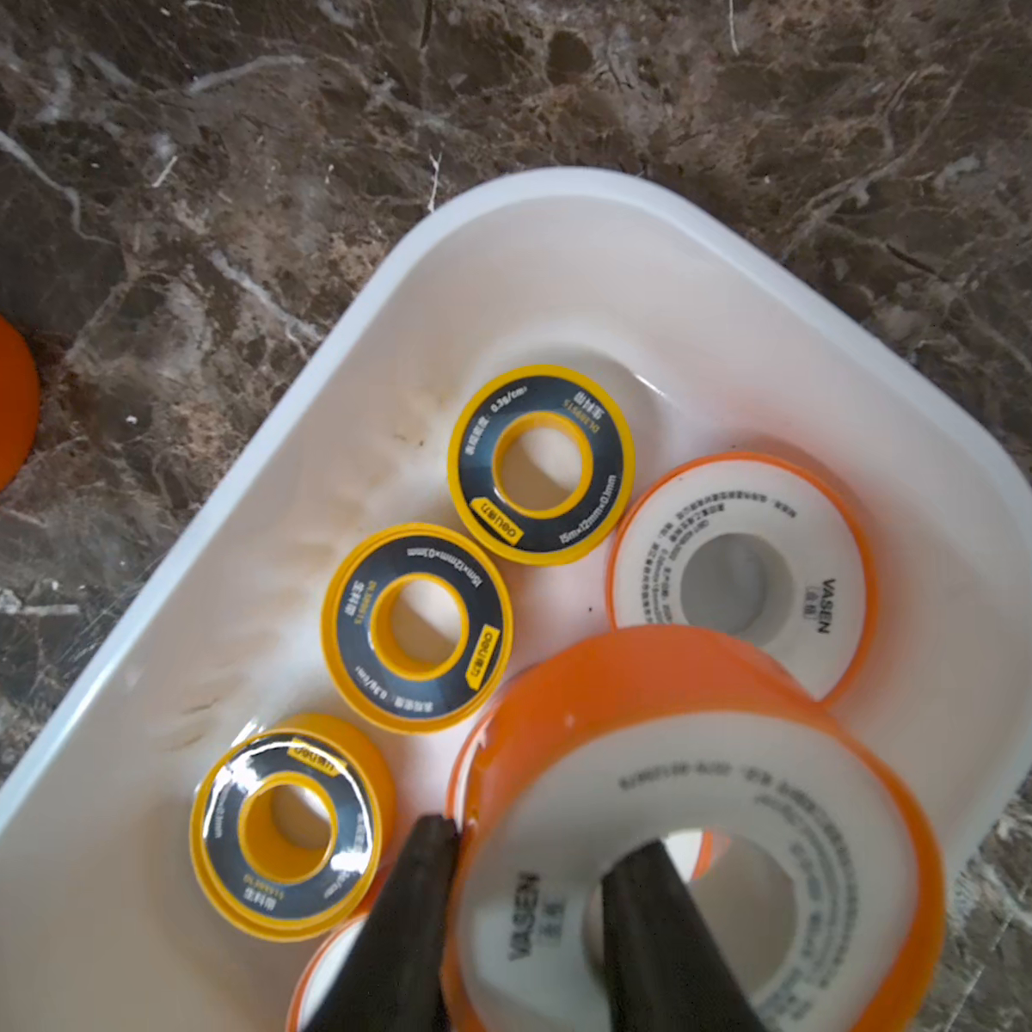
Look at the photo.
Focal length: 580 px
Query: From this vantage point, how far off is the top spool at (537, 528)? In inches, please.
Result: 6.5
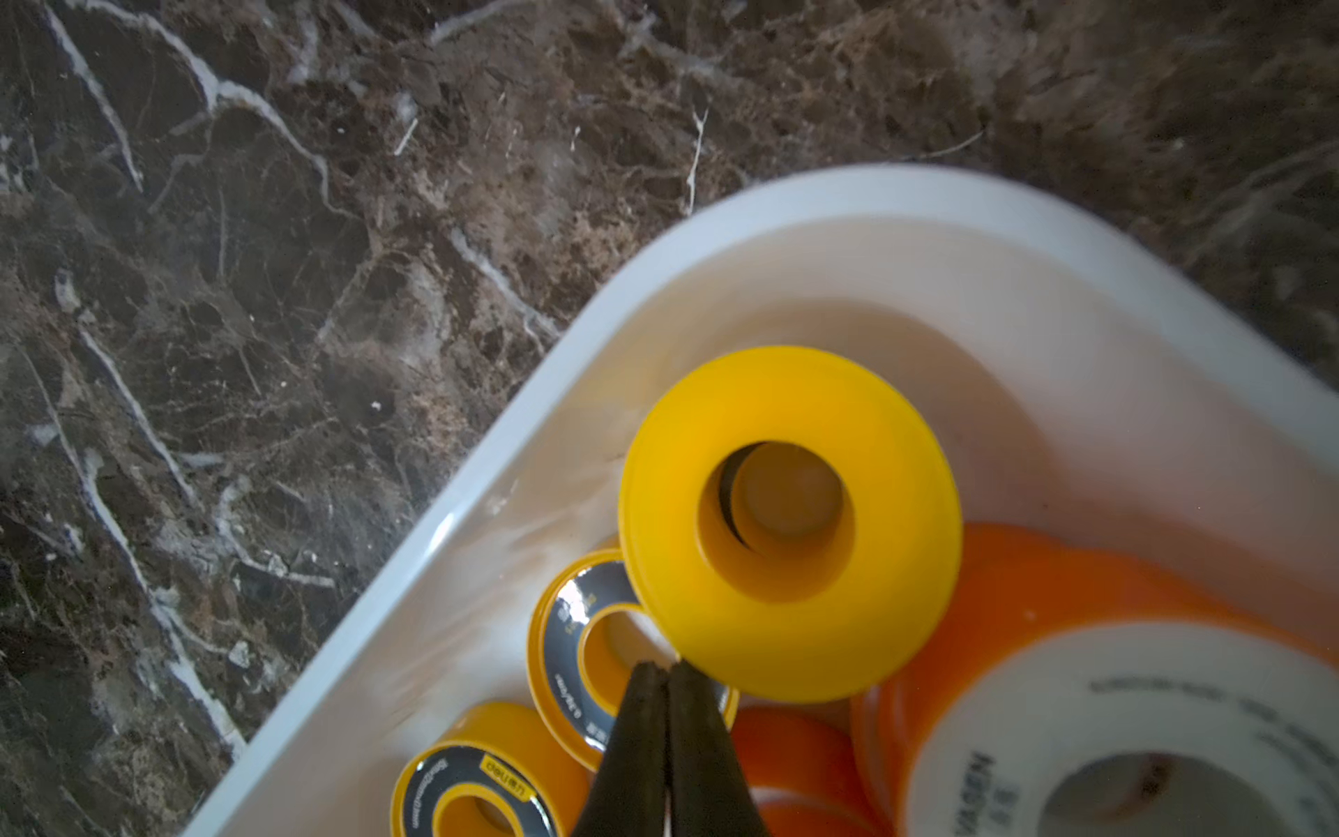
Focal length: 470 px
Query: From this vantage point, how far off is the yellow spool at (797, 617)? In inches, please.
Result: 3.2
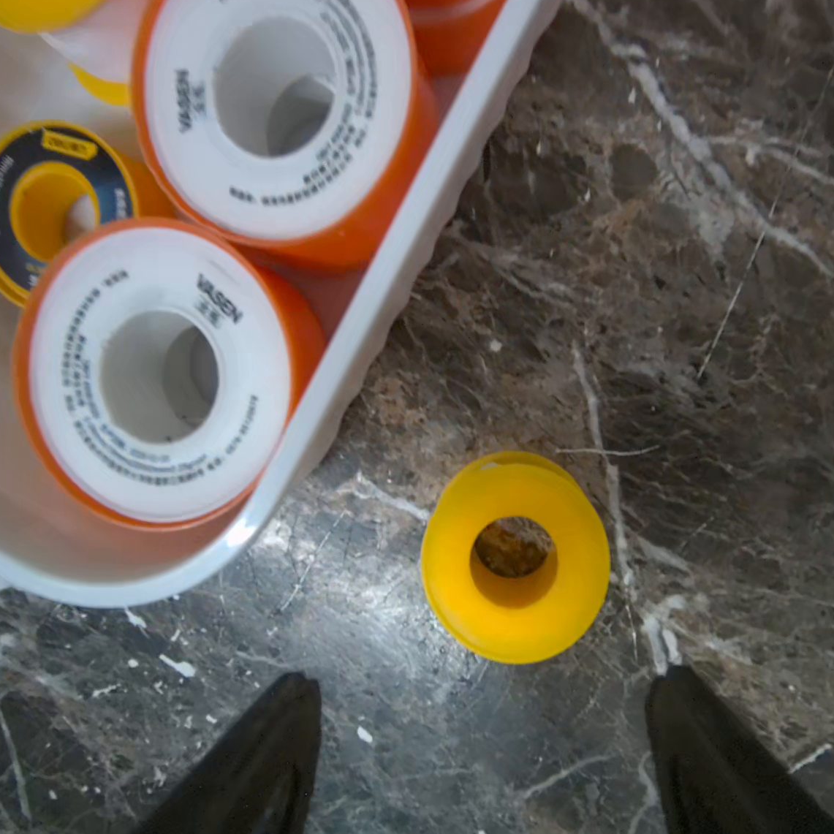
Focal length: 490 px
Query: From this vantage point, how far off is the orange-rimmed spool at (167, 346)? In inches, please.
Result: 5.1
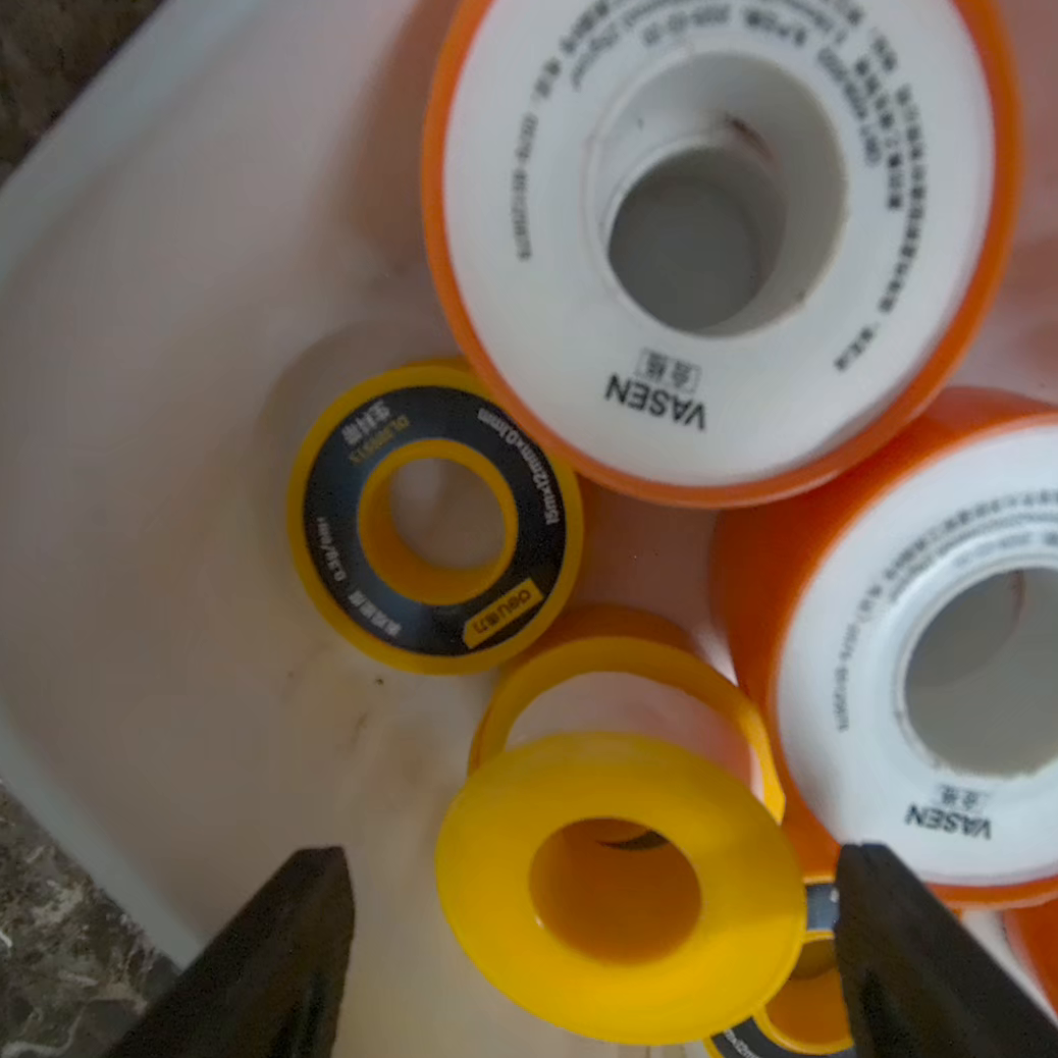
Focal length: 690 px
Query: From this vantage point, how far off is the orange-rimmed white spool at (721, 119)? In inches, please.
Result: 3.6
